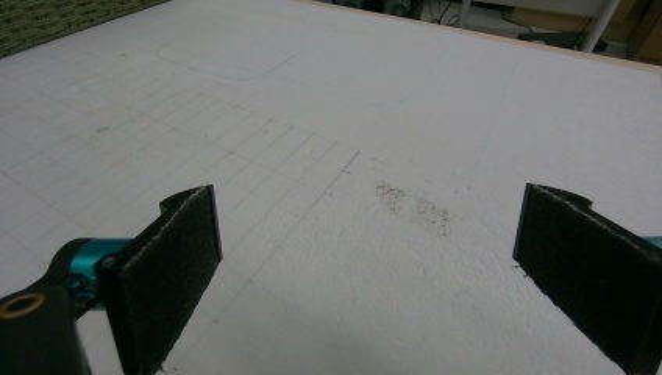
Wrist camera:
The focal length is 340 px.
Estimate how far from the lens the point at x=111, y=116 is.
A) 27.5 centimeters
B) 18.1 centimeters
A
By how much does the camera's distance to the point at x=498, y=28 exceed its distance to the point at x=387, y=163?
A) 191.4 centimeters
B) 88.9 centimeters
A
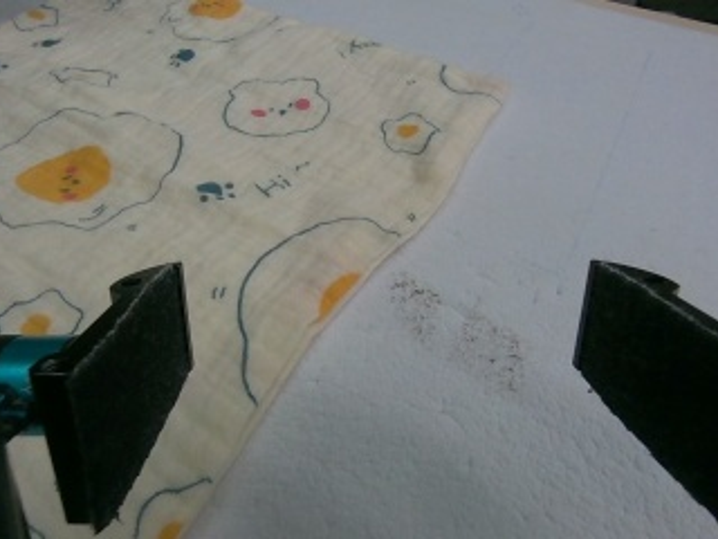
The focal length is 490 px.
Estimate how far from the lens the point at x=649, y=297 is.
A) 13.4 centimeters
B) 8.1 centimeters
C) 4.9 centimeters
B
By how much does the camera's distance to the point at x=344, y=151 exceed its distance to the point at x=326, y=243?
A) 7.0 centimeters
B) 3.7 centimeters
B
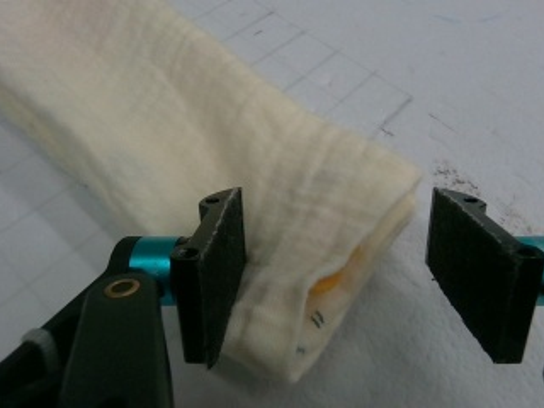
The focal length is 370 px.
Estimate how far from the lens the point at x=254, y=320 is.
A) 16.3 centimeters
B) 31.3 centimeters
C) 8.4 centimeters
C
